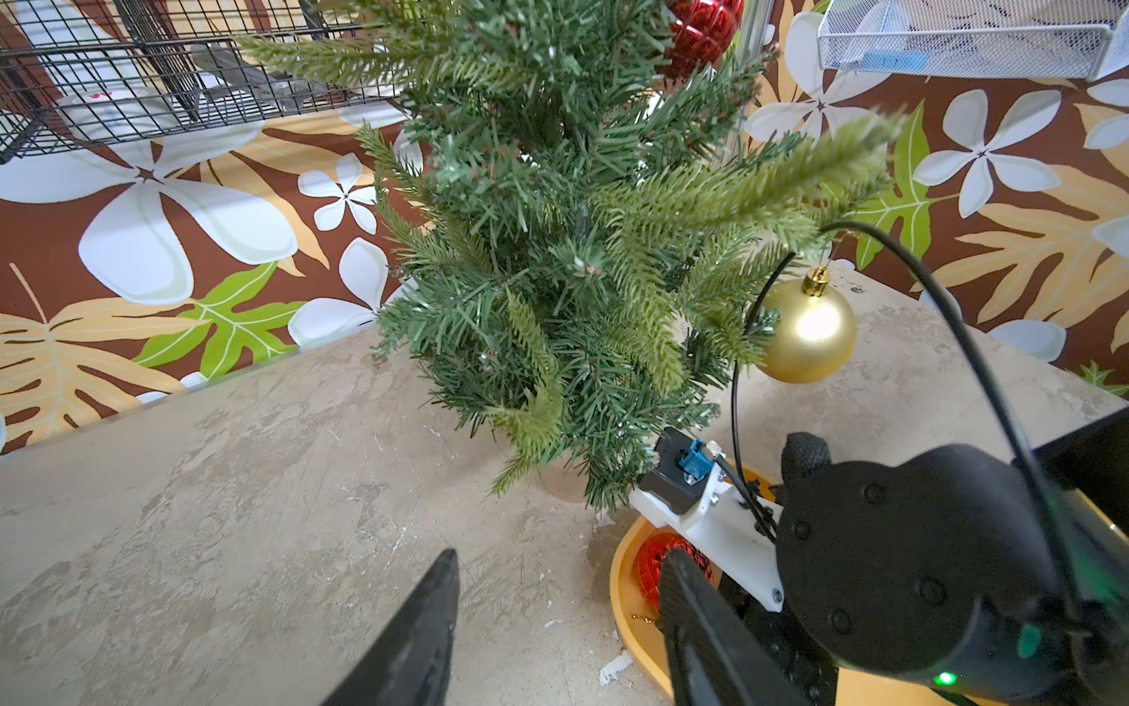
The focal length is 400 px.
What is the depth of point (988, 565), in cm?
10.1
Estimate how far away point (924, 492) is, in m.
0.117
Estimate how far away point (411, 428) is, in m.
0.438
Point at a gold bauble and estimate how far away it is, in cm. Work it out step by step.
Position in the image: (813, 342)
Endpoints: (808, 382), (810, 272)
Size in the image = √((810 − 808)² + (382 − 272)²) = 110 px
Physical size ≈ 5.8 cm
Distance from the camera = focal length × physical size ÷ size in the image = 400 × 5.8 ÷ 110 = 21.1 cm
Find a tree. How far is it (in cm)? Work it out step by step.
Position in the image: (590, 239)
Endpoints: (321, 41), (761, 355)
Size in the image = √((761 − 321)² + (355 − 41)²) = 541 px
Physical size ≈ 22.8 cm
Distance from the camera = focal length × physical size ÷ size in the image = 400 × 22.8 ÷ 541 = 16.9 cm
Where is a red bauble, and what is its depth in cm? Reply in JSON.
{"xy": [652, 542], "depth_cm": 30.1}
